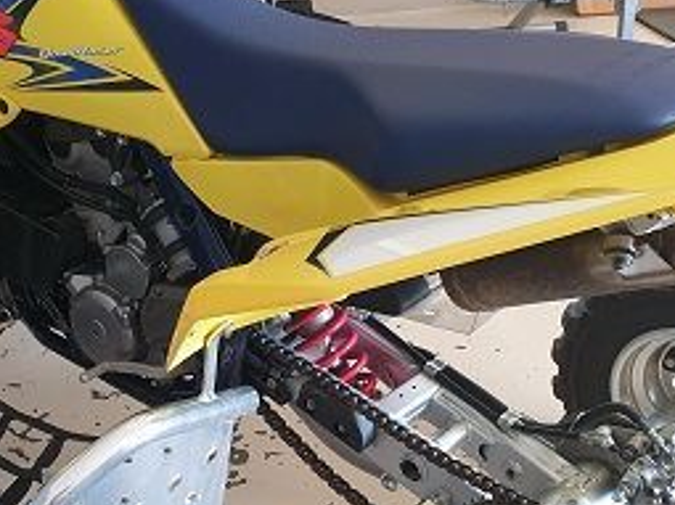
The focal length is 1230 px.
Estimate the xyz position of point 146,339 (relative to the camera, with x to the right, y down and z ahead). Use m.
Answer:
(-0.24, 0.11, 1.55)

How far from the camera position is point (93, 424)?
219 cm

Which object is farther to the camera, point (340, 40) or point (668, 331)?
point (668, 331)

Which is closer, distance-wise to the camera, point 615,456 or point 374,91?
point 374,91

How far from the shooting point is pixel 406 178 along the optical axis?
1193 mm

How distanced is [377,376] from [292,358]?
0.56 ft

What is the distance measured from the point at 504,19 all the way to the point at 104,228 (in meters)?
3.27

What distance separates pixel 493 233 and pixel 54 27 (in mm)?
636

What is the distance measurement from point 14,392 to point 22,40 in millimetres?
983

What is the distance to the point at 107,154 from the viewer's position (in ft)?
5.05

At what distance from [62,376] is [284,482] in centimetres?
55

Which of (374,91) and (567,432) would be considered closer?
(374,91)

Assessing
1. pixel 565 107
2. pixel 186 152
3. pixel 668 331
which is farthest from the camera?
pixel 668 331

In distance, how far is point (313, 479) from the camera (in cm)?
204

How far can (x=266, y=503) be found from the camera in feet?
6.46

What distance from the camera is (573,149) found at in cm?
112

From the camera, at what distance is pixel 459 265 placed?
1223 millimetres

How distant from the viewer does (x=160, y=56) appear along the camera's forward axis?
1.37 meters

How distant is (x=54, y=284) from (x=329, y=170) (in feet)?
1.76

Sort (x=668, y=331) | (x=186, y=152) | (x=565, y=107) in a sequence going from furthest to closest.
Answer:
(x=668, y=331) → (x=186, y=152) → (x=565, y=107)

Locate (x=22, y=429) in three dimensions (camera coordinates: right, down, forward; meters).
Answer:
(-0.57, 0.32, 2.16)

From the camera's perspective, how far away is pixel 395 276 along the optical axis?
112 cm

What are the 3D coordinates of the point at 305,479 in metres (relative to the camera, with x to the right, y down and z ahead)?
(-0.05, 0.38, 2.04)
